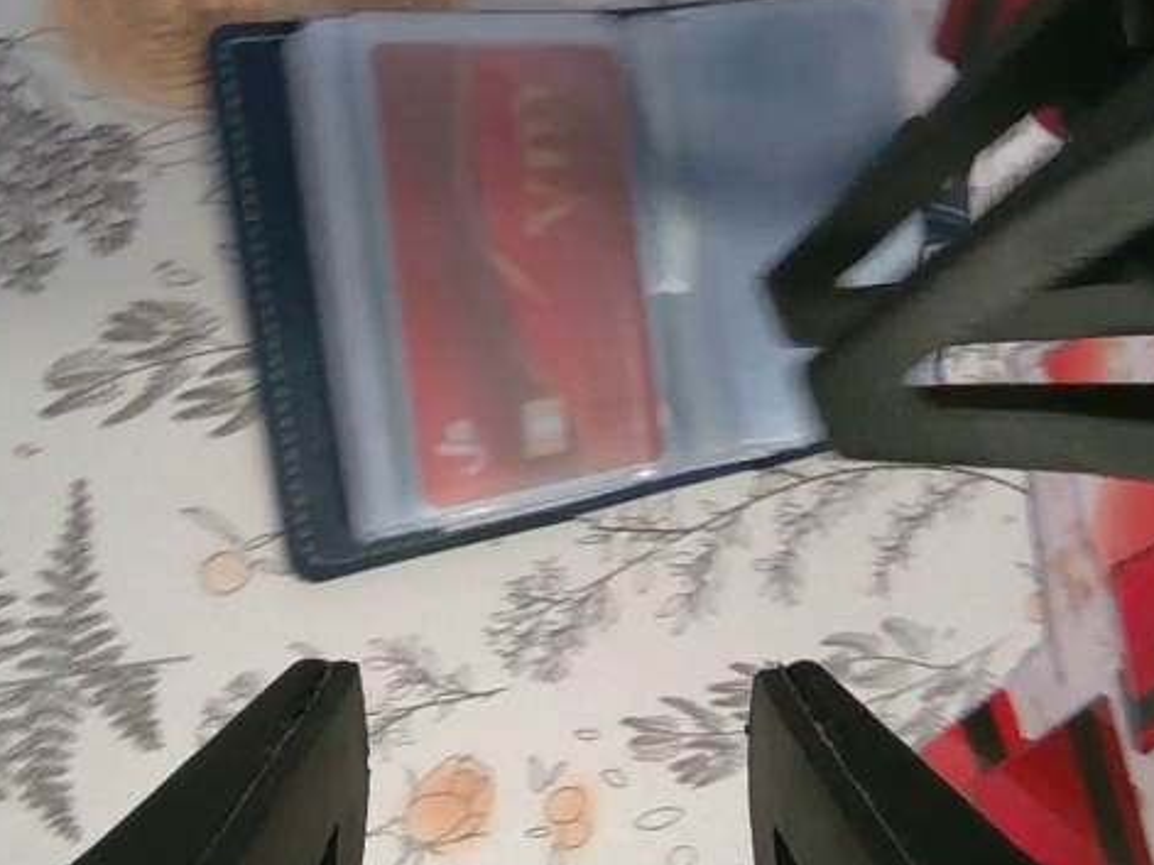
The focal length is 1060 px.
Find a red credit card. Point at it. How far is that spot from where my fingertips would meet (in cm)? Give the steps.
Where the fingertips would meet: at (563, 719), depth ≈ 9.5 cm
Red credit card: at (505, 116), depth ≈ 20.5 cm
Ahead = object depth − fingertip depth = 20.5 − 9.5 = 11.0 cm
Right of the fingertips ≈ -0.9 cm
Down from the fingertips ≈ -7.7 cm
Total distance = √(ahead² + right² + down²) = √(11.0² + (-0.9)² + (-7.7)²) = 13.5 cm
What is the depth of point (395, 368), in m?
0.20
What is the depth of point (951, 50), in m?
0.27
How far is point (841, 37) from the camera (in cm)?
24.8
